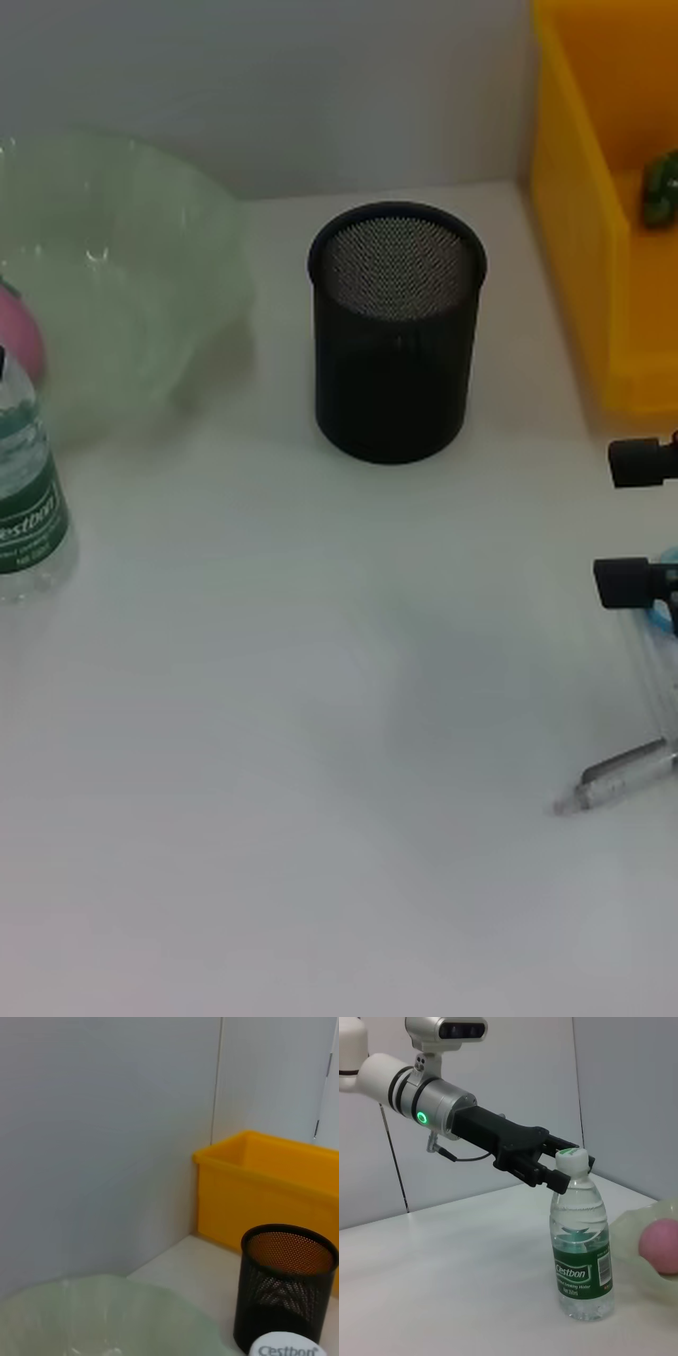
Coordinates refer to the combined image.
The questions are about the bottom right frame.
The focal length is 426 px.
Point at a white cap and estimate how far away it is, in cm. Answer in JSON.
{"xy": [571, 1157], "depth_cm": 40.6}
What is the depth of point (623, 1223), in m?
0.549
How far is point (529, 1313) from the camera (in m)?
0.485
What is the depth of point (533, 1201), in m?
0.823
